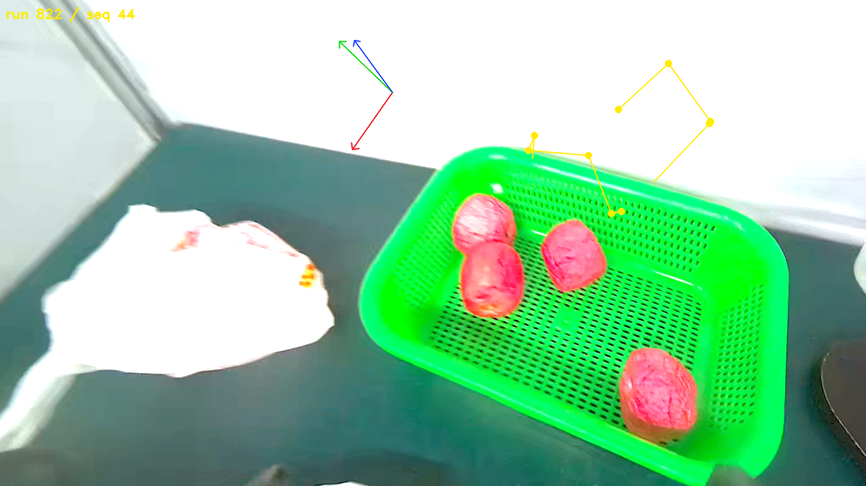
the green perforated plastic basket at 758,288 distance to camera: 42.5 cm
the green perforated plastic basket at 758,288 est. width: 37.8 cm
